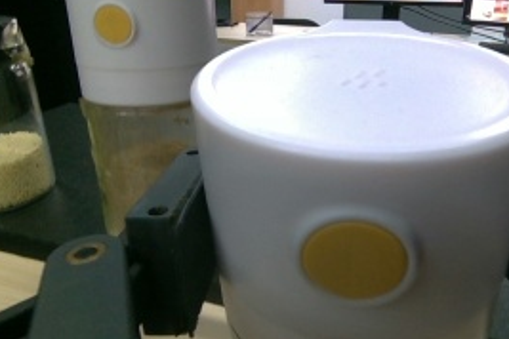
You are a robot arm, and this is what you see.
Operator: Pick the nearer of the white lid located at column 140, row 19 and the white-lidded jar located at column 370, row 122.
Robot: I'd say the white-lidded jar.
Operator: Please tell me the depth of the yellow button located at column 353, row 256 as seen from the camera. Round it.
Robot: Depth: 0.06 metres.
Operator: Could you tell me whether the yellow button located at column 353, row 256 would fit into a gap 0.035 metres wide?
Robot: Yep
